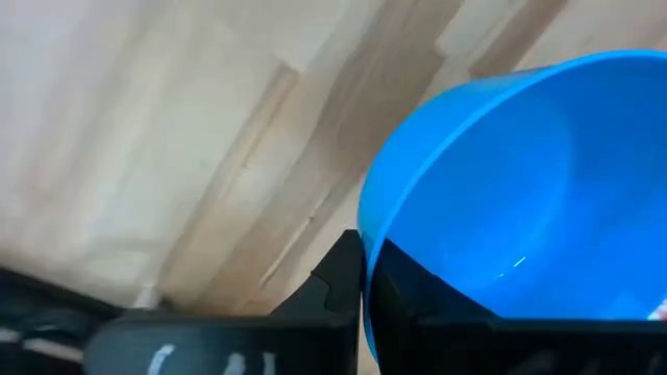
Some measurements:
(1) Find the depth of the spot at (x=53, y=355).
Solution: Somewhere near 178 millimetres.
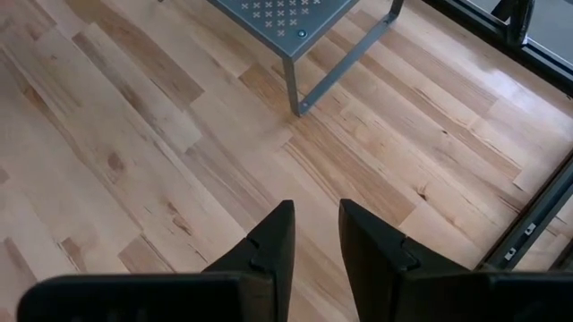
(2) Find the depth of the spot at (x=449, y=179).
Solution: Somewhere near 351 millimetres.
